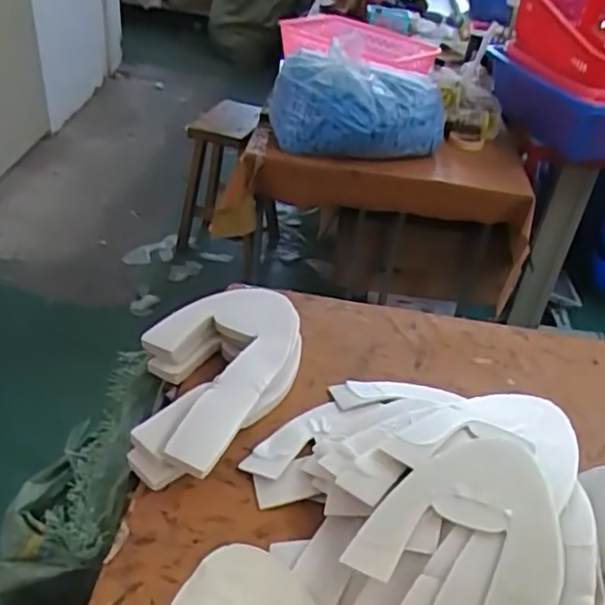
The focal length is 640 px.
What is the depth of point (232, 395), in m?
0.826
